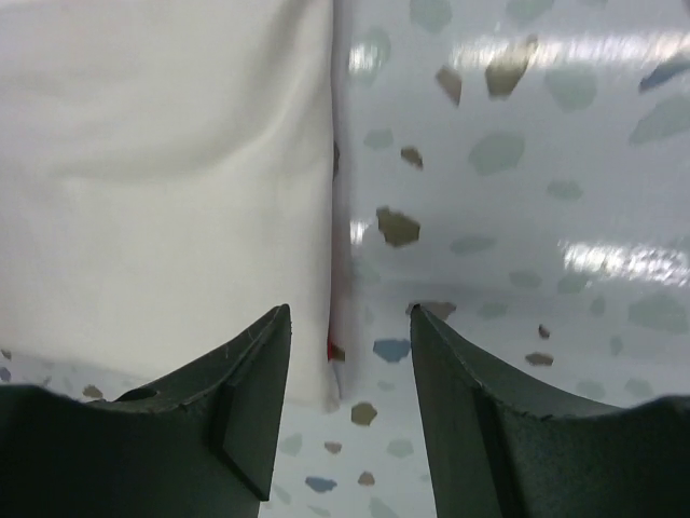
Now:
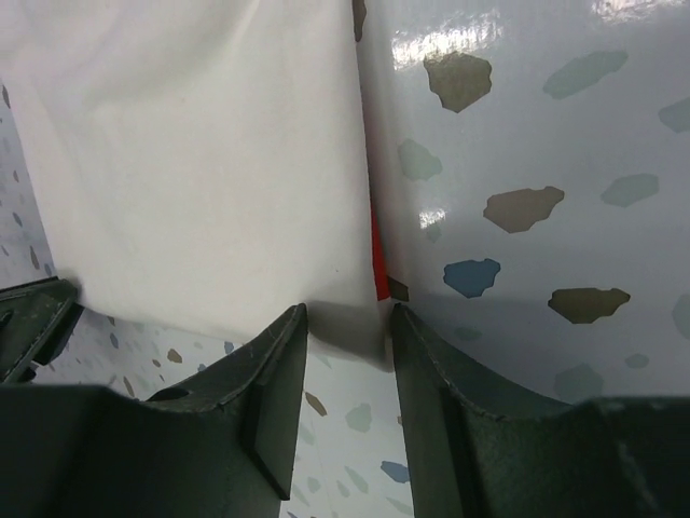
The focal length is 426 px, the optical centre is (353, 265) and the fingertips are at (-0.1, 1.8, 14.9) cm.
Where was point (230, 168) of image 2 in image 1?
[209, 253]
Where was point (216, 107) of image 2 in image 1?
[203, 206]
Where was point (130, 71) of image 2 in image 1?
[114, 159]
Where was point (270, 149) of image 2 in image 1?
[251, 248]
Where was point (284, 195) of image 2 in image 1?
[258, 283]
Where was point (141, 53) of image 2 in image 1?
[131, 149]
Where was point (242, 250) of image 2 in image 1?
[209, 317]
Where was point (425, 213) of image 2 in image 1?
[365, 305]
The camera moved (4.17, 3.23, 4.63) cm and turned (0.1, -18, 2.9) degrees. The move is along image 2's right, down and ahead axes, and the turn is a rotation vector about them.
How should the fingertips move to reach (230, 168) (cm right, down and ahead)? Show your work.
Same point in image 1: (209, 253)
Lens distortion: small
Without the rotation = (209, 253) rotated by (-0.1, 18, -2.9) degrees = (348, 258)
Disparity in x = 348 - 230 = 118 px
Pixels from centre = 348 - 353 = -5 px
Depth = (focal length · move right - pixels from centre · move ahead) / disparity = (426 · 4.17 - (-5) · 4.63) / 118 = (1776.42 - (-23.15)) / 118 = 1799.57 / 118 = 15.3 cm
Right of the camera = (x - centre x) · depth / focal length = (230 - 353) · 15.3 / 426 = -4.4 cm
Down from the camera = (y - centre y) · depth / focal length = (168 - 265) · 15.3 / 426 = -3.5 cm
From the fingertips = (right, down, depth) - fingertips = (-4.4, -3.5, 15.3) - (-0.1, 1.8, 14.9) = (-4.3, -5.3, 0.4) cm
Between the fingers? no
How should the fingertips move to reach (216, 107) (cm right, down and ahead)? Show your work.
Same point in image 1: (203, 206)
Lens distortion: small
Without the rotation = (203, 206) rotated by (-0.1, 18, -2.9) degrees = (340, 214)
Disparity in x = 340 - 216 = 124 px
Pixels from centre = 340 - 353 = -13 px
Depth = (focal length · move right - pixels from centre · move ahead) / disparity = (426 · 4.17 - (-13) · 4.63) / 124 = (1776.42 - (-60.19)) / 124 = 1836.61 / 124 = 14.8 cm
Right of the camera = (x - centre x) · depth / focal length = (216 - 353) · 14.8 / 426 = -4.8 cm
Down from the camera = (y - centre y) · depth / focal length = (107 - 265) · 14.8 / 426 = -5.5 cm
From the fingertips = (right, down, depth) - fingertips = (-4.8, -5.5, 14.8) - (-0.1, 1.8, 14.9) = (-4.7, -7.3, -0.1) cm
Between the fingers? no
